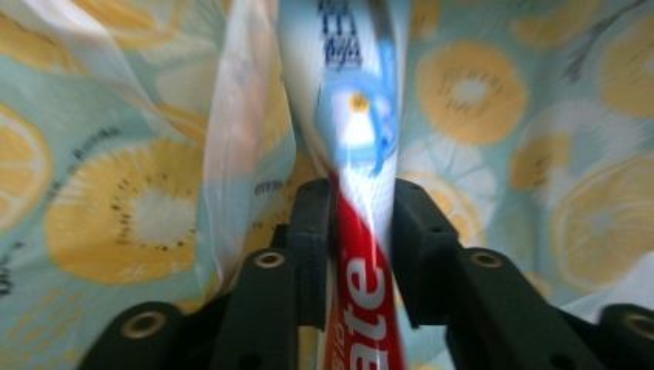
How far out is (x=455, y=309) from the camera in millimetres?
69

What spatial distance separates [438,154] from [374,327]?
78 mm

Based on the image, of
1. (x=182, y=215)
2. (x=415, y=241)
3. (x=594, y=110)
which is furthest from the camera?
(x=594, y=110)

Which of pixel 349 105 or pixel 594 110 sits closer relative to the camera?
pixel 349 105

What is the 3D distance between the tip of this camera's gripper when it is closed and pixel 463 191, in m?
0.046

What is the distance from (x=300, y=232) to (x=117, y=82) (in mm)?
99

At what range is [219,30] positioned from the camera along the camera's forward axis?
0.424ft

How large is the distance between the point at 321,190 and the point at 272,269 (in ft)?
0.103

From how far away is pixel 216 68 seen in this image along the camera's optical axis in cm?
12.7

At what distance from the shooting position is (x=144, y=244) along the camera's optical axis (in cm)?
11.3

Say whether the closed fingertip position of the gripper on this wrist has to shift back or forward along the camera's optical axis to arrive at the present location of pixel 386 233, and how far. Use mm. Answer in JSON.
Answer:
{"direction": "back", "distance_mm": 29}

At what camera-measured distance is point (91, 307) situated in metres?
0.107

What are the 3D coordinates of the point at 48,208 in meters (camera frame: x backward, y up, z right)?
(-0.111, -0.008, -0.093)

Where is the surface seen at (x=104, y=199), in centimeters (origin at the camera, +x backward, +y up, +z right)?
(-11.4, -0.5, -7.6)

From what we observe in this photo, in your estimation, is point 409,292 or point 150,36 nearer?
point 409,292

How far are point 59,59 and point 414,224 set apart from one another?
0.135 meters

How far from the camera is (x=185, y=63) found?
0.126m

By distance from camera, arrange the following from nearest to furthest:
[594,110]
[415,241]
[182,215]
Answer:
[415,241], [182,215], [594,110]

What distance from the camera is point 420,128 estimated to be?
0.130 metres

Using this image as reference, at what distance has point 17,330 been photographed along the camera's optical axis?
0.103 metres

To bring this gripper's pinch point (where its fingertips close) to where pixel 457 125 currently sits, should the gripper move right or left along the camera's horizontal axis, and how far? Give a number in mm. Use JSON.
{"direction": "right", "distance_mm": 41}

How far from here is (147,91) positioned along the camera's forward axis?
0.402ft

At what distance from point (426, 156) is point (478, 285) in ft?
0.247

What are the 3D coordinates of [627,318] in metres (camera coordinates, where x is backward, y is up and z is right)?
(-0.061, -0.025, 0.055)

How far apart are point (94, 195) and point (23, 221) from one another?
2.2 centimetres

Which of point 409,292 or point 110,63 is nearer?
point 409,292

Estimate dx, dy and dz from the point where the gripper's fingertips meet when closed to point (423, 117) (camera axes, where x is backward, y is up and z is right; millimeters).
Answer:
(-19, 33, 28)
